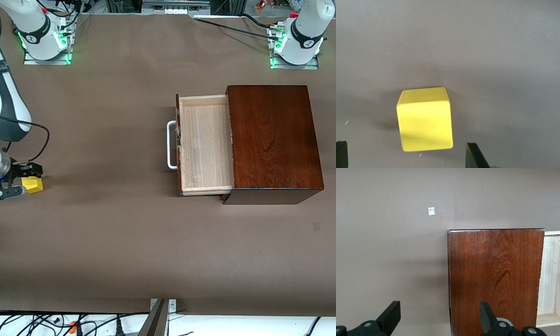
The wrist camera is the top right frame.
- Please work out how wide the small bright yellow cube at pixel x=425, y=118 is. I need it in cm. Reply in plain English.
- The small bright yellow cube at pixel x=425, y=118 is roughly 4.9 cm across.
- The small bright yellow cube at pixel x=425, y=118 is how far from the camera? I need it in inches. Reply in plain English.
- The z-distance from the camera to the small bright yellow cube at pixel x=425, y=118 is 7.4 in.
